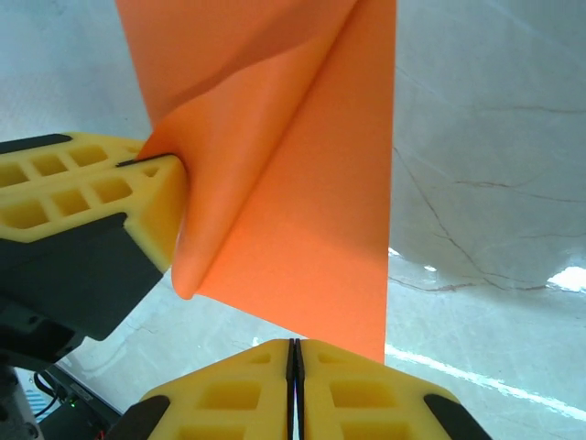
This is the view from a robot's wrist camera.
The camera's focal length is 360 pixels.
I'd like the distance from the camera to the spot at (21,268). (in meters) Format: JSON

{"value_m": 0.087}

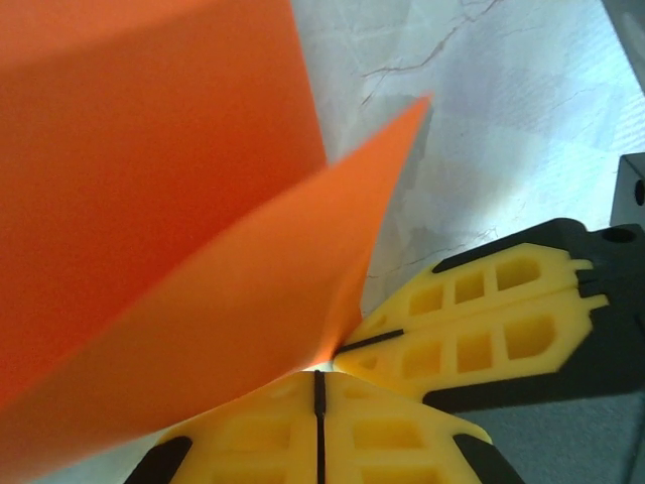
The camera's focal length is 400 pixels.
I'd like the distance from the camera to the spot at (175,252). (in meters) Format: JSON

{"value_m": 0.062}

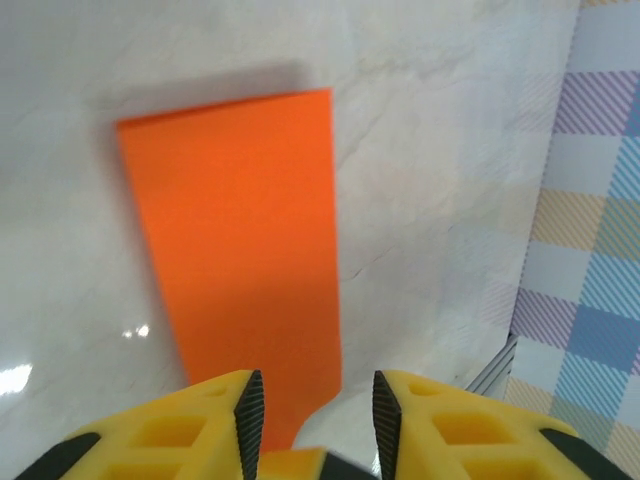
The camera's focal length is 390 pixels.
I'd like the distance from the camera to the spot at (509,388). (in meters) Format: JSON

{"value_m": 0.734}

